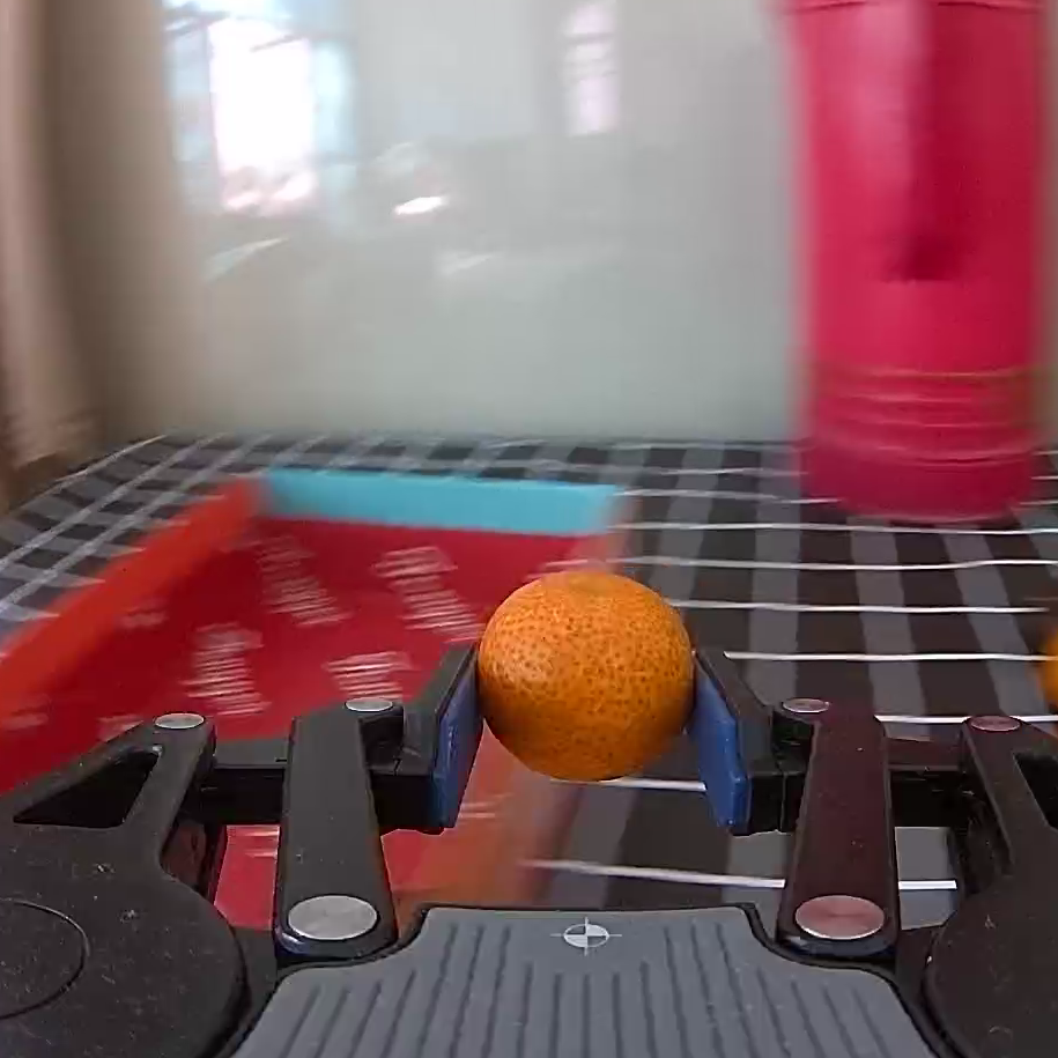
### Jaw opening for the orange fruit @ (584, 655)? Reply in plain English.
The orange fruit @ (584, 655): about 0.032 metres.

